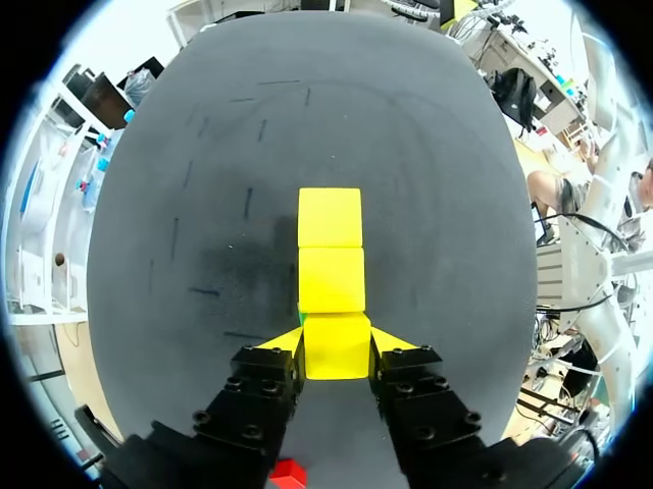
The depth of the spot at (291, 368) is 7.5 cm.
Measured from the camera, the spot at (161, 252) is 17.4 cm away.
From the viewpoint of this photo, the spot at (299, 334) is 9.8 cm away.
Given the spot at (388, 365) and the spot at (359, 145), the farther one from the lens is the spot at (359, 145).
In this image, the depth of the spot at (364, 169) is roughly 20.4 cm.
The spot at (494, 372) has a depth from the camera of 18.4 cm.
